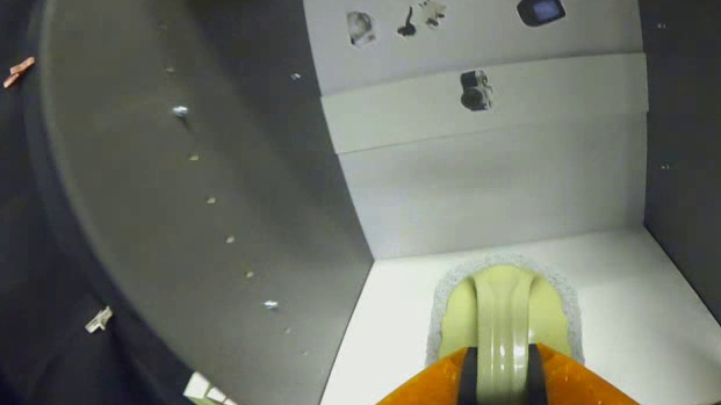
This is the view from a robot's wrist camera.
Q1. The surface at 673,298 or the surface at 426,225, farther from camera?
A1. The surface at 426,225 is further away.

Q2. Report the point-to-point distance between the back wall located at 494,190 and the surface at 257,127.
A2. About 10.1 in.

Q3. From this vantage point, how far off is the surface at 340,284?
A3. Approximately 15.2 in.

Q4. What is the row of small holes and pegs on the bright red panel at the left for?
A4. The panel at the left is dark grey, not bright red, and its row of holes and pegs looks like the kind used to hold a shelf.

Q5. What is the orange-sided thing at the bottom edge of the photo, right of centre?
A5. The robot's or hand-held gripper

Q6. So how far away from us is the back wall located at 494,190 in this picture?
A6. Approximately 15.6 in.

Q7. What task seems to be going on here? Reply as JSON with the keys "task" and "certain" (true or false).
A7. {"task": "using a gripper to hold or move a yellow-green object inside a box-like space with a white floor", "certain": false}

